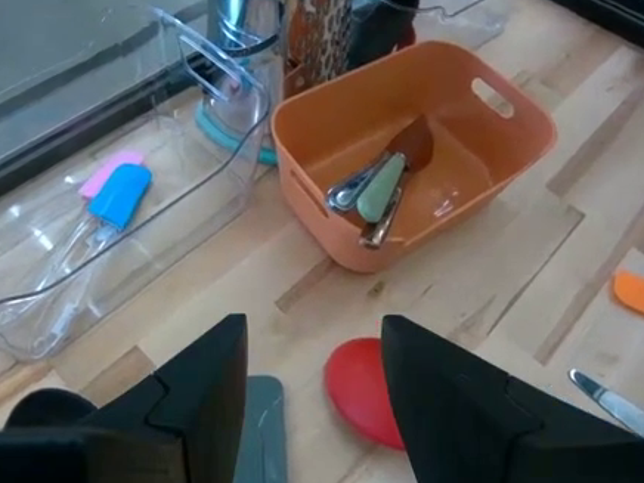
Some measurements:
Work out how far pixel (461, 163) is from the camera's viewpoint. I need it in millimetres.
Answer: Close to 459mm.
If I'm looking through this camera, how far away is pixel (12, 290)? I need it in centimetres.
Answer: 34cm, roughly.
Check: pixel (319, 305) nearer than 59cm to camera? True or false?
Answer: True
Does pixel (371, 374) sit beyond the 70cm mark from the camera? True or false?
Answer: False
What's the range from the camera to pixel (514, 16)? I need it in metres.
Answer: About 0.61m.
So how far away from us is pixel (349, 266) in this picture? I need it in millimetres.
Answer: About 374mm from the camera.
